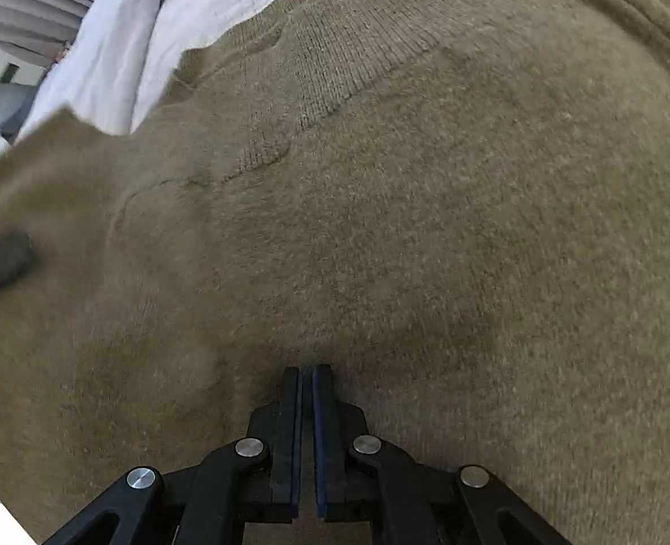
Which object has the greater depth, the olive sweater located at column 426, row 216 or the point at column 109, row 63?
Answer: point at column 109, row 63
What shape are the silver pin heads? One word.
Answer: round
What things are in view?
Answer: brown knitwear, white cloth, black gripper, grey fabric
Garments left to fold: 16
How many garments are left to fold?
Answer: There are 16 garments left to fold.
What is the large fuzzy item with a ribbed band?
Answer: a brown knitted sweater
